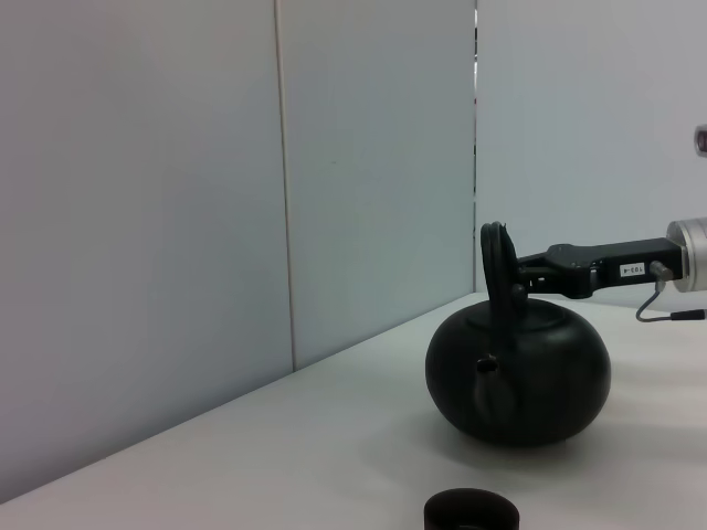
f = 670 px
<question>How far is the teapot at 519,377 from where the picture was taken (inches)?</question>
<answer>Depth: 17.7 inches.</answer>
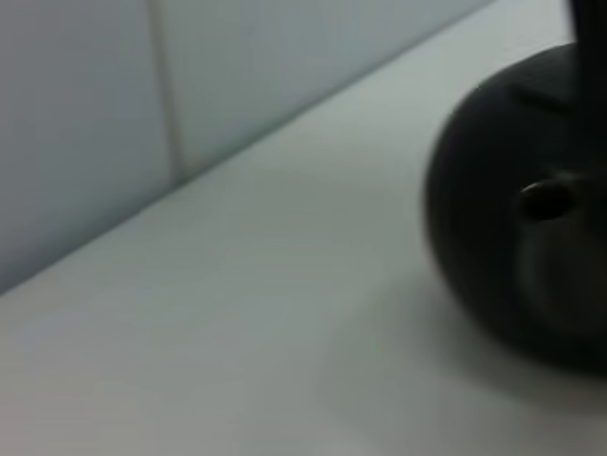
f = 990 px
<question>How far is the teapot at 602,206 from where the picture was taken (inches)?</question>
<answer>Depth: 11.0 inches.</answer>
